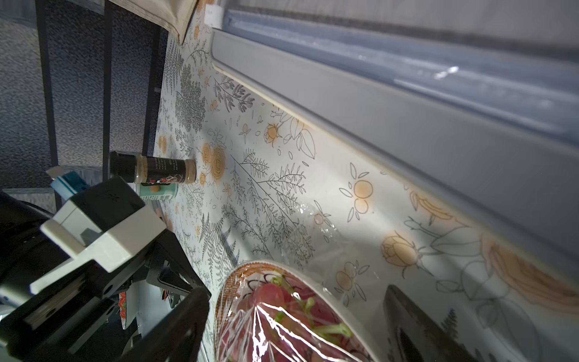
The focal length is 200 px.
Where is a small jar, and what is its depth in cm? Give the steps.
Position in the image: (145, 170)
Endpoints: (150, 184), (153, 157)
Apparent size = √((153 − 150)² + (184 − 157)²) = 27 px
Physical size ≈ 3.8 cm
Depth = focal length × physical size / apparent size = 200 × 3.8 / 27 = 28.1 cm
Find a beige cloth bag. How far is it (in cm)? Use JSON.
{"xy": [169, 14], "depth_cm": 35.4}
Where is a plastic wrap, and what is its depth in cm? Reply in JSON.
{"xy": [276, 319], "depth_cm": 12.3}
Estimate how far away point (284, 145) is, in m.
0.184
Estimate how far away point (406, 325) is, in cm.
7.7
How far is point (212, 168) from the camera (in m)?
0.293
